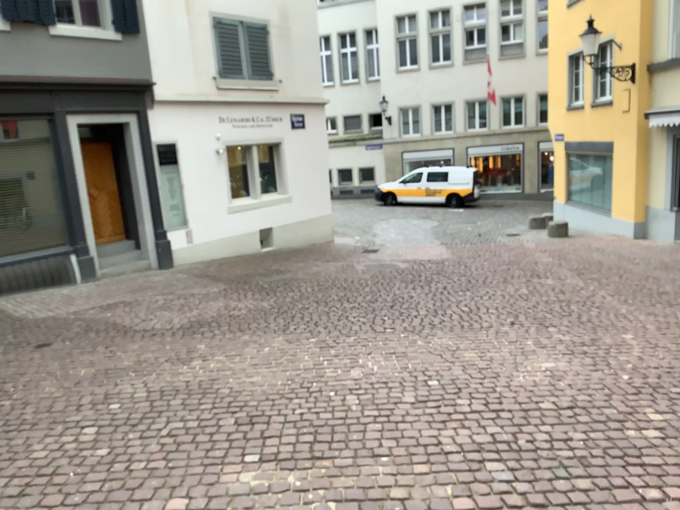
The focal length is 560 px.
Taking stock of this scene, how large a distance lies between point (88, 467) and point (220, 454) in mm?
715

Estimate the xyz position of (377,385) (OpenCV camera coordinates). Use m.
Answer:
(0.32, 0.98, 4.22)

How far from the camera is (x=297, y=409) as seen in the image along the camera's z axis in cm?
381

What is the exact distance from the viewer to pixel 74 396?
428 centimetres

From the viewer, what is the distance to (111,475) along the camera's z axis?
2.98 metres

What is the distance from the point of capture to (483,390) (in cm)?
404

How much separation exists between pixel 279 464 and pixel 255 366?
6.19 feet

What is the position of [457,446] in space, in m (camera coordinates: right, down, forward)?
(0.70, 1.08, 3.18)

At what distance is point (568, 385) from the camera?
4094 millimetres

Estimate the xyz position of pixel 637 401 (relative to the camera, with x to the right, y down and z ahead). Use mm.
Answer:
(2029, 976, 3756)

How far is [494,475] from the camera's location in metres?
2.86

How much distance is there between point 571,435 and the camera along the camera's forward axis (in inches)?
129

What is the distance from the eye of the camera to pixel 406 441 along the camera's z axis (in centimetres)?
327

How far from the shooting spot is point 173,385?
4430mm
